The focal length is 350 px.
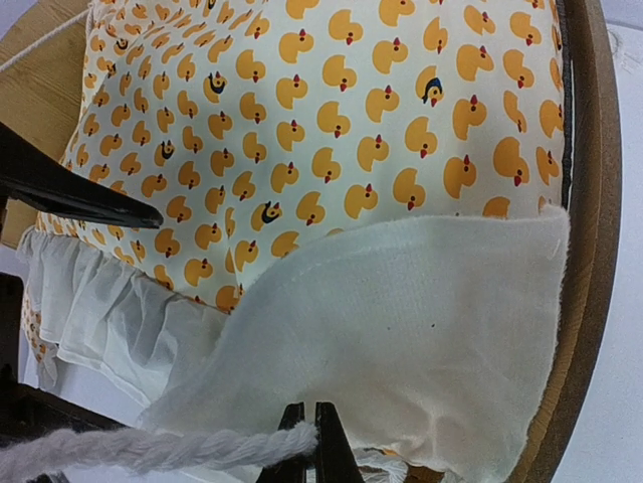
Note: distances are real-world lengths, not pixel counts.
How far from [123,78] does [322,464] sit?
0.790ft

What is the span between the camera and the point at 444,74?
0.399 feet

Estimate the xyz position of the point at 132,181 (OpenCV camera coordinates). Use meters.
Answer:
(-0.113, -0.038, 0.192)

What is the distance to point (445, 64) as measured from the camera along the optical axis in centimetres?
12.1

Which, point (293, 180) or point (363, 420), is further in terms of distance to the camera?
point (293, 180)

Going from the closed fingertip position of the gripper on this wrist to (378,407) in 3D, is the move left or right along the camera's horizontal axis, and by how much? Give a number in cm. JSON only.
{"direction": "right", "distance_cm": 2.4}

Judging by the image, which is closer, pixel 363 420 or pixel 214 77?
pixel 363 420

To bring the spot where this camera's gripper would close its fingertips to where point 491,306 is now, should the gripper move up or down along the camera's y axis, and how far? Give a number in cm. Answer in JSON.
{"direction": "up", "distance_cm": 3.1}

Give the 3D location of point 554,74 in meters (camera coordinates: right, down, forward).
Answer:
(0.098, -0.068, 0.106)

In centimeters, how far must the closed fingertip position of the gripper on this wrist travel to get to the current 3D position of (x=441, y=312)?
5.4

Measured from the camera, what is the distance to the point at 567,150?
4.55 inches

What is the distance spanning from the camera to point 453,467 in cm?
10.2

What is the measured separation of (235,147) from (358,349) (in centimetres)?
12.4

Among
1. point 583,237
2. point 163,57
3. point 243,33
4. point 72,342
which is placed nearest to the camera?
point 583,237

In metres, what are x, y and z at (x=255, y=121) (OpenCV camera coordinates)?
(-0.030, -0.062, 0.169)

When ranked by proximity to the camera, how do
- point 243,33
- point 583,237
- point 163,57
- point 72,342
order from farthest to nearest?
point 72,342, point 163,57, point 243,33, point 583,237

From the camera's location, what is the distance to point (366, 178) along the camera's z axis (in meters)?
0.151

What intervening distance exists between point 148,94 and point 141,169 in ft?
0.156

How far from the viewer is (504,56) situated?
110mm

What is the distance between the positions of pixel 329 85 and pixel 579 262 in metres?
0.128

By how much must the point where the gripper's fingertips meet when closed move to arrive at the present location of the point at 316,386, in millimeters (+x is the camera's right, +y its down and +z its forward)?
(2, -1, 22)

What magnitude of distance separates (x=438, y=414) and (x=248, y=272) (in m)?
0.106

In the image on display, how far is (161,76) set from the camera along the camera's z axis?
0.175m

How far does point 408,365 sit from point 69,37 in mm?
446

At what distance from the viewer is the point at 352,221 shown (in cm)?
15.4

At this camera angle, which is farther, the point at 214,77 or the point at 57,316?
the point at 57,316

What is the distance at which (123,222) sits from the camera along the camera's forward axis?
0.373ft
